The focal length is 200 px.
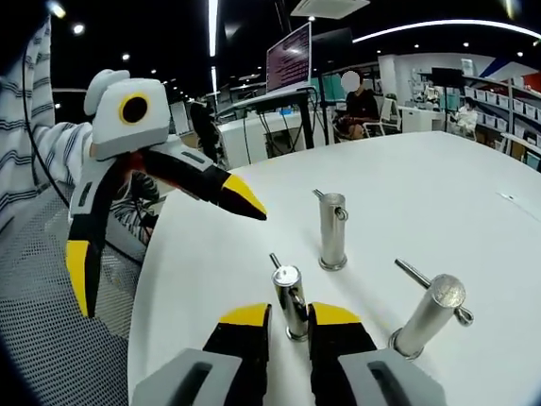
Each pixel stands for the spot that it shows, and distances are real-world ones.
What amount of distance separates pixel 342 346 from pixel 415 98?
598.6 centimetres

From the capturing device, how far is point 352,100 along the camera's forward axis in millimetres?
1902

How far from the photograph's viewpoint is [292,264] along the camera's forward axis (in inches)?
6.94

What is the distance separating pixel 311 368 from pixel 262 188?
0.293 metres

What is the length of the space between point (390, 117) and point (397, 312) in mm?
3489

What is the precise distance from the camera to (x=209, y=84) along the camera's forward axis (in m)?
4.585

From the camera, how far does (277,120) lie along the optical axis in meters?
1.803

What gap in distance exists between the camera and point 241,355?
6.3 cm

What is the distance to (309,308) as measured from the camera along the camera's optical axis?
0.341 ft

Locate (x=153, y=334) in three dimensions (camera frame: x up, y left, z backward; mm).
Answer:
(-110, 103, -122)

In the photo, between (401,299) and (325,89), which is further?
(325,89)

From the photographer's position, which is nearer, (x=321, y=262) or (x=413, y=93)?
(x=321, y=262)

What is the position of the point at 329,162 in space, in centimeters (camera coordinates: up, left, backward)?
(8.6, -12.3, -40.8)

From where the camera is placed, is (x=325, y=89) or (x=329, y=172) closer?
(x=329, y=172)

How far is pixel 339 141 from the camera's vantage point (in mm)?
2210

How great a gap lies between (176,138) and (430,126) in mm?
3692

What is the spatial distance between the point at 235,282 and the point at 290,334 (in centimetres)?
7.3

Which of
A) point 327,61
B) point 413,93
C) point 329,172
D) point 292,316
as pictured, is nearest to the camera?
point 292,316

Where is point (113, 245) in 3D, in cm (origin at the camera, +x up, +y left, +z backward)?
(-5.2, 21.0, -20.2)

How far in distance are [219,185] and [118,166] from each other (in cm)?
10.0

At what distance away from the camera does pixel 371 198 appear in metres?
0.251

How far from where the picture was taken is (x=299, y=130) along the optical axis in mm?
1954

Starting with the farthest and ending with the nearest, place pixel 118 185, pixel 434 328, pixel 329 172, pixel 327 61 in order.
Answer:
pixel 327 61
pixel 329 172
pixel 118 185
pixel 434 328
